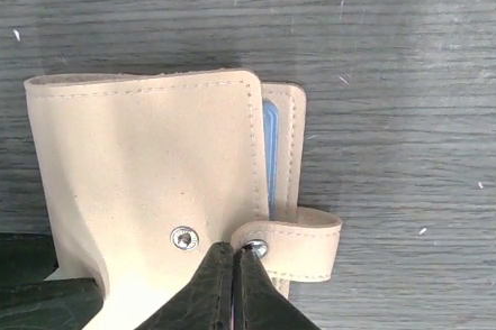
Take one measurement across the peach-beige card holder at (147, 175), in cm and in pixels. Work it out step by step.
Actual size: about 7.9 cm
Opposite edges: (48, 210), (300, 178)
Apparent size = sqrt((300 - 48)^2 + (210 - 178)^2) = 254 px
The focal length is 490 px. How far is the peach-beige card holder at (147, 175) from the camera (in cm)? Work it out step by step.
Depth = focal length * actual size / apparent size = 490 * 7.9 / 254 = 15.2 cm
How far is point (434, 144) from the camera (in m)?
0.153
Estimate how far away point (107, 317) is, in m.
0.170
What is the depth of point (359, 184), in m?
0.161
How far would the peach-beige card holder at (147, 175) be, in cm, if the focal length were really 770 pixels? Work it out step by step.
Depth = focal length * actual size / apparent size = 770 * 7.9 / 254 = 23.9 cm
